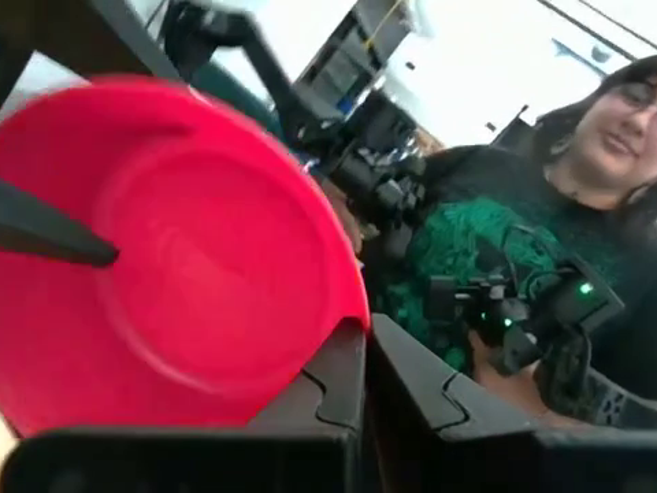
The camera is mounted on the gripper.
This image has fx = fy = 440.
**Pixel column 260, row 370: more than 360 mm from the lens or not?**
no

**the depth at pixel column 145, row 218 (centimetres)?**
14.5 cm

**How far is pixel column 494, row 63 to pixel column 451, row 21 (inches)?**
18.2 in

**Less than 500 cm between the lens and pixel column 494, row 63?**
yes

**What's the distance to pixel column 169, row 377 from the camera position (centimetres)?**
15.0 cm

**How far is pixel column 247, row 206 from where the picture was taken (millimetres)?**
138 mm

